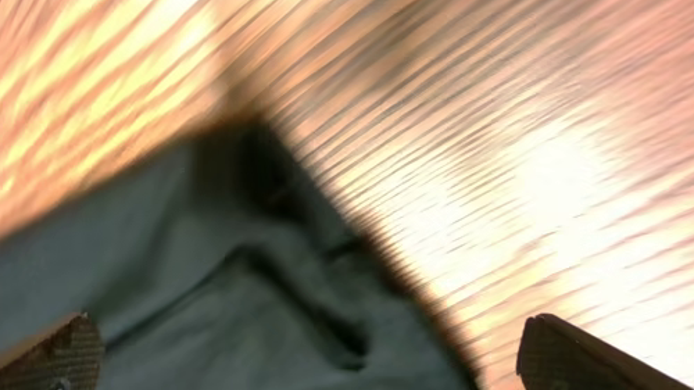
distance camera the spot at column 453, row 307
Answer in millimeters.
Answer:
Approx. 190 millimeters
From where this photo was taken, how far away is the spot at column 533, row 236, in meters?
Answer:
Approx. 0.166 meters
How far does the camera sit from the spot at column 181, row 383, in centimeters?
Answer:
Approx. 23.9 centimeters
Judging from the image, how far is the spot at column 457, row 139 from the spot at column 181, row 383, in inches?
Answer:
Approx. 7.7 inches
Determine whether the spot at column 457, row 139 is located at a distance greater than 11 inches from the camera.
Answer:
No
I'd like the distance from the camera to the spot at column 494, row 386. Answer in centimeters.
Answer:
Approx. 21.8 centimeters
